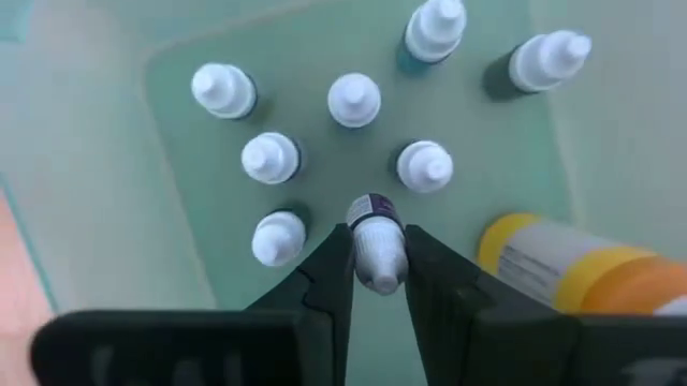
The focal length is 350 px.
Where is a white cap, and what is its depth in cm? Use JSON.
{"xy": [280, 236], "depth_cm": 12.8}
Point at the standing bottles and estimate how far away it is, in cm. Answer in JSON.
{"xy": [354, 99], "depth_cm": 12.6}
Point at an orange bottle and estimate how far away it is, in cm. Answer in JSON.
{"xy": [585, 269], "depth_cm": 11.5}
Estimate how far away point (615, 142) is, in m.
0.168
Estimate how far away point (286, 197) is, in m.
0.165
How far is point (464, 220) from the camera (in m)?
0.167
